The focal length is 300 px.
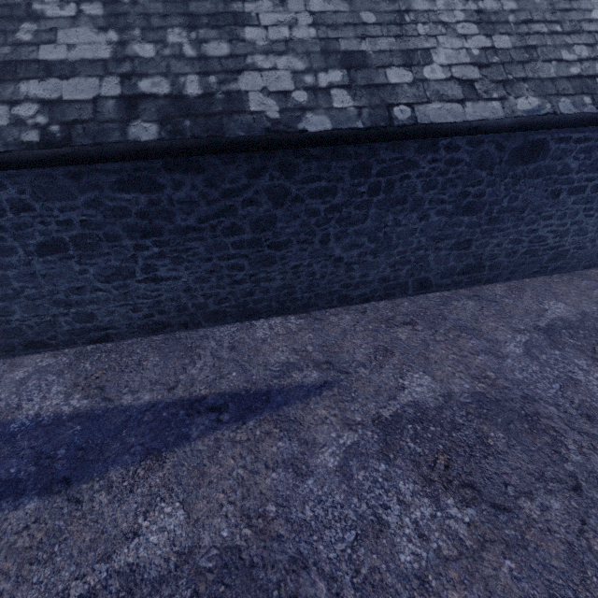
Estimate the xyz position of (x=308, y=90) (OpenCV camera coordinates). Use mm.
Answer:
(126, -2672, 3826)

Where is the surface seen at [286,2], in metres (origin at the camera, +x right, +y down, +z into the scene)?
(-0.17, -4.05, 4.09)

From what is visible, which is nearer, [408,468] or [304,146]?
[408,468]

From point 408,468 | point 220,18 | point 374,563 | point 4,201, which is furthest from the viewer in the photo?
point 220,18

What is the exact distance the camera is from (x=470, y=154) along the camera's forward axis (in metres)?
4.41

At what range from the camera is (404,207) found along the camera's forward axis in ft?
15.4

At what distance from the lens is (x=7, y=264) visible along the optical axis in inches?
158

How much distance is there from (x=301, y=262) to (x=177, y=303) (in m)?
2.12

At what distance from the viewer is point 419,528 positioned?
2.74 metres

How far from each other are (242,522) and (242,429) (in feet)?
3.17

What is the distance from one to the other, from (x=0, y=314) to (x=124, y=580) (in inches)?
159

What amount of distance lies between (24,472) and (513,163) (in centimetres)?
761

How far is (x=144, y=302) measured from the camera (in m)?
4.71

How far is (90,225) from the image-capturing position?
3936 mm

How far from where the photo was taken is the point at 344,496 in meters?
2.98

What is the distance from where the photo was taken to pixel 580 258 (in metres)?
6.08

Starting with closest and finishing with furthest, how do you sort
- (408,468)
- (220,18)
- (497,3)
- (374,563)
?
(374,563)
(408,468)
(220,18)
(497,3)

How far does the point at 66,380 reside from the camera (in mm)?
4348

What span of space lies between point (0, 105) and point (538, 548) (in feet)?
22.9

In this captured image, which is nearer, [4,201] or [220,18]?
[4,201]

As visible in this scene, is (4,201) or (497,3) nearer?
(4,201)

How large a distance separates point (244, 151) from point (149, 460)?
376cm

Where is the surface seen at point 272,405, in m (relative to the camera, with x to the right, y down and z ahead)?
(-0.35, 1.38, 3.88)
